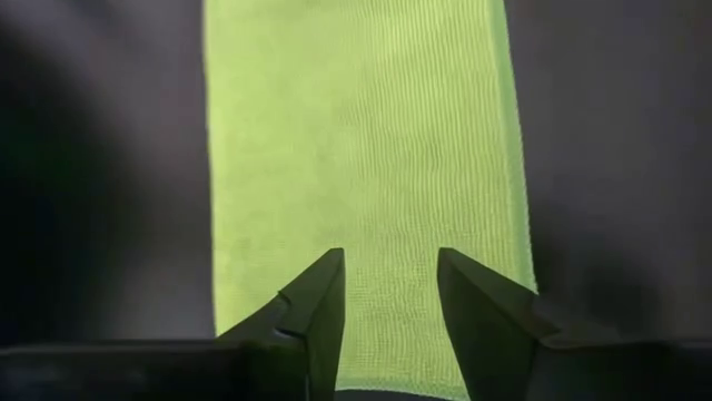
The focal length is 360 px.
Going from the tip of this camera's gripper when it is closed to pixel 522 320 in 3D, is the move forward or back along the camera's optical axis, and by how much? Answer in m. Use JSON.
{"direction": "back", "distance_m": 0.045}

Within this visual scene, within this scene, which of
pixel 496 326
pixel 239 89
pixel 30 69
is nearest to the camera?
pixel 496 326

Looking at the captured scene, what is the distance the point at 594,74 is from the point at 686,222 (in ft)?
0.233

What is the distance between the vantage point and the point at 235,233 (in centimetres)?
19.9

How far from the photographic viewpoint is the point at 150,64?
241mm

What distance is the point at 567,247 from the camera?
153 millimetres

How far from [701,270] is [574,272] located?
0.043m

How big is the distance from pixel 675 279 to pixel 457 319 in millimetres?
113

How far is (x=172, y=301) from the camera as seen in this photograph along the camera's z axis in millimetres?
212

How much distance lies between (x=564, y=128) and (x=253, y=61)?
16.4 cm

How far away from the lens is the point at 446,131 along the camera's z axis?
0.167 metres

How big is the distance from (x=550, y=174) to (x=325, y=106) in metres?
0.112

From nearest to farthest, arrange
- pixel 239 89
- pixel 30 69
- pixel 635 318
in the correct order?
1. pixel 635 318
2. pixel 239 89
3. pixel 30 69

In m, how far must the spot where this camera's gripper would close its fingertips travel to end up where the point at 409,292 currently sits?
0.061

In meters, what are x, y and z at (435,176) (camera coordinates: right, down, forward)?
(0.036, -0.012, 0.166)

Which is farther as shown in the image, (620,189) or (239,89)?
(239,89)

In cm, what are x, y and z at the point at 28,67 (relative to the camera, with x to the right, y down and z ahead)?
(-26.2, -10.7, 28.4)

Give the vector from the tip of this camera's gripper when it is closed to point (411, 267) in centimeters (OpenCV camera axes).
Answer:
(1.4, 1.2, 5.6)

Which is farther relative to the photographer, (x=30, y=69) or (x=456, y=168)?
(x=30, y=69)

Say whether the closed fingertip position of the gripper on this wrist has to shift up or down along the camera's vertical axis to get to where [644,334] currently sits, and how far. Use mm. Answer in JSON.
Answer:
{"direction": "down", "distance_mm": 34}

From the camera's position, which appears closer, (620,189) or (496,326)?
(496,326)

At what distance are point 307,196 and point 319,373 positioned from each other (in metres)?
0.117

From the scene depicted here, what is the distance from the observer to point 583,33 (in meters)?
0.158

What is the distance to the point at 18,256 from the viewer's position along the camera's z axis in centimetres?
26.4

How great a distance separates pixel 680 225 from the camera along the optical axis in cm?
14.1

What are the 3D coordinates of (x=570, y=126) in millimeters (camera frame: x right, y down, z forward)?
(94, -33, 158)

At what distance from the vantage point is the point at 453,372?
0.154m
